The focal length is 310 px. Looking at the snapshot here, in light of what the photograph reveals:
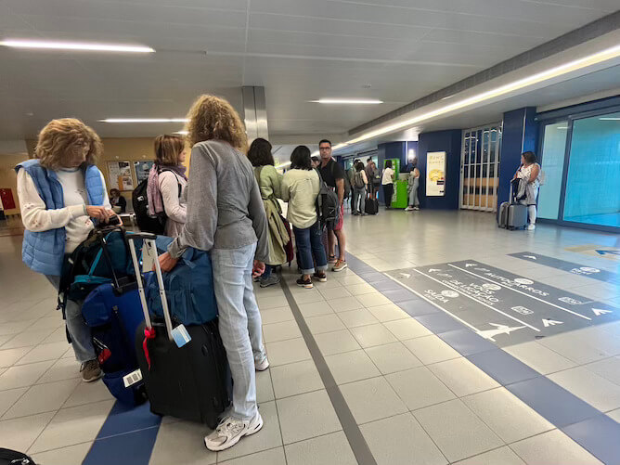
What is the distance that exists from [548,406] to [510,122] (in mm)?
7651

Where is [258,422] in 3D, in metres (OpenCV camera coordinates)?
(-0.27, 0.98, 1.59)

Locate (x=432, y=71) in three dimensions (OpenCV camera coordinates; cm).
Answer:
(213, -279, 530)

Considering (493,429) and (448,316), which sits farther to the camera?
(448,316)

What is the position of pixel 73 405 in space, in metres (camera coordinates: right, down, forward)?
(-1.42, 1.04, 1.84)

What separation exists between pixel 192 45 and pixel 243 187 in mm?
3447

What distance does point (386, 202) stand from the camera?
37.5 feet

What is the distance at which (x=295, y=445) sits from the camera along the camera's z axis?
4.90ft

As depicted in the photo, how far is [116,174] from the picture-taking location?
33.2 ft

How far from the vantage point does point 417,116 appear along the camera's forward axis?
795 centimetres

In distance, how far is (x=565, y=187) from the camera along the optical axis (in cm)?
692

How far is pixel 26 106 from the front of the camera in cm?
627

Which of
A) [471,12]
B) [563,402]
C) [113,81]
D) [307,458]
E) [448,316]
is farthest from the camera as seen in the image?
[113,81]

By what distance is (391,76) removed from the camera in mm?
5520

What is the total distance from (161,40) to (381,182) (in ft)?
30.1

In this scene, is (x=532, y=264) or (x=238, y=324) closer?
(x=238, y=324)

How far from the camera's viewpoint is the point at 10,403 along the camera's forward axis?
1.88 meters

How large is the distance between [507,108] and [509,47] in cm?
301

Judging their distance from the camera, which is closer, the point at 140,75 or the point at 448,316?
the point at 448,316

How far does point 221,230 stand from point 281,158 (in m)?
23.6

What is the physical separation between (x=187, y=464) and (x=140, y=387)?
611 millimetres

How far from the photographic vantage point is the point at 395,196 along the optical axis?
11.2m

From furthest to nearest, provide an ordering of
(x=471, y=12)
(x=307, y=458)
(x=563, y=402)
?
(x=471, y=12)
(x=563, y=402)
(x=307, y=458)
